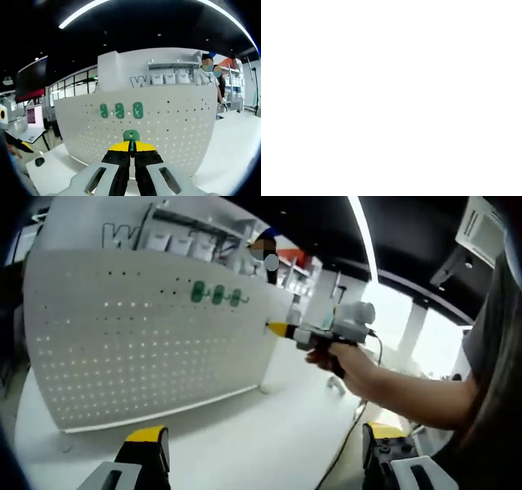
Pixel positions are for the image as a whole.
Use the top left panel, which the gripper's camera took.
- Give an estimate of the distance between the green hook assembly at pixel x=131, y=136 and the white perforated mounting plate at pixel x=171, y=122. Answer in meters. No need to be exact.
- 0.14 meters
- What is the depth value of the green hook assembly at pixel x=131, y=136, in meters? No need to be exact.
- 0.12 meters
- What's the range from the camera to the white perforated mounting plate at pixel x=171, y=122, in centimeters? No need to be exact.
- 21 centimeters
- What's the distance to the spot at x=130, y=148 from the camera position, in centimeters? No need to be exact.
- 9 centimeters
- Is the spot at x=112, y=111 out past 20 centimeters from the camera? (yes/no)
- yes
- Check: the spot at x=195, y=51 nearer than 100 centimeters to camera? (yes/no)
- no
